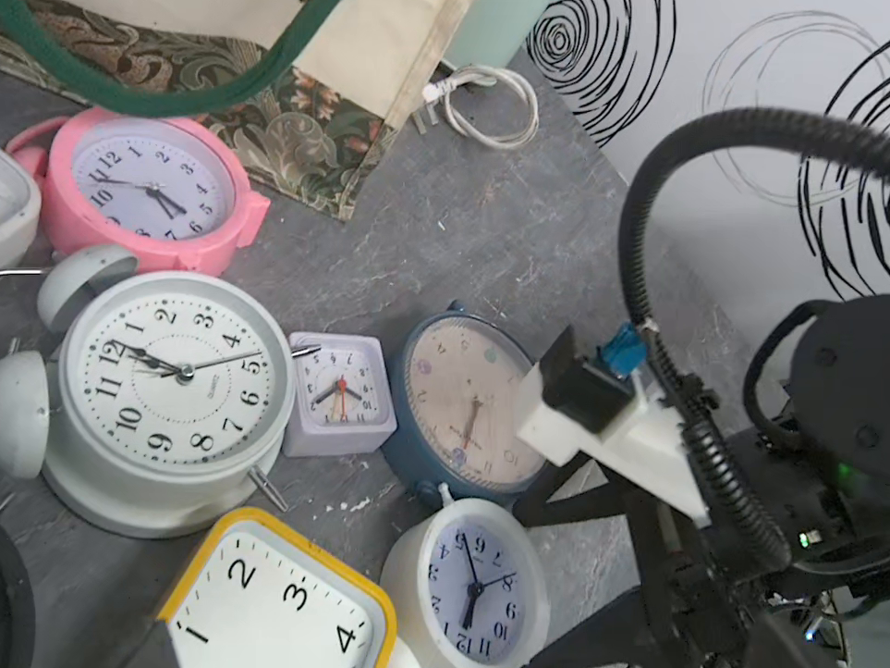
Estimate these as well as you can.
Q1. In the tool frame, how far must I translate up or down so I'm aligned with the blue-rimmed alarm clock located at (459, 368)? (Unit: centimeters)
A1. 14.3 centimeters down

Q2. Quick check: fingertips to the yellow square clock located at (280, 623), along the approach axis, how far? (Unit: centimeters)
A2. 12.1 centimeters

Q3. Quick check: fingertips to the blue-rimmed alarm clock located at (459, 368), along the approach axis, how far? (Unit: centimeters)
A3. 28.4 centimeters

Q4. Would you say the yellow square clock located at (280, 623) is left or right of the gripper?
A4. left

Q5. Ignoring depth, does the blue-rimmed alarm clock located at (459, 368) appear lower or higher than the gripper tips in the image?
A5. higher

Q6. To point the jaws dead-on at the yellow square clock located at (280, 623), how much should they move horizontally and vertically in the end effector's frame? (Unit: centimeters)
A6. 8.1 centimeters left and 16.0 centimeters down

